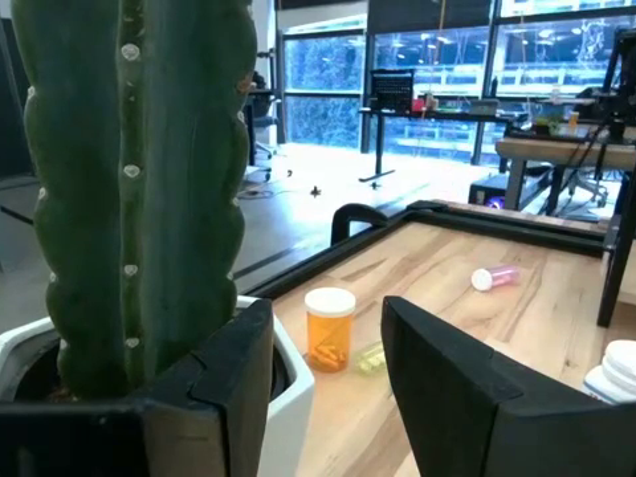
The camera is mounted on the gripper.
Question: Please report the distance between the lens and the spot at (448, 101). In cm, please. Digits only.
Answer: 368.8

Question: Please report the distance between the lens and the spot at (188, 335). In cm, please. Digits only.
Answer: 15.9

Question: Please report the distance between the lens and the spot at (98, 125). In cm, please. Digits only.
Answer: 12.4

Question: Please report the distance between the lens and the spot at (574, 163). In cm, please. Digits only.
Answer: 187.0

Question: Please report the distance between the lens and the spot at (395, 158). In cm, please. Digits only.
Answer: 491.2

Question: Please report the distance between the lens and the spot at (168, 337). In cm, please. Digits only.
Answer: 15.2

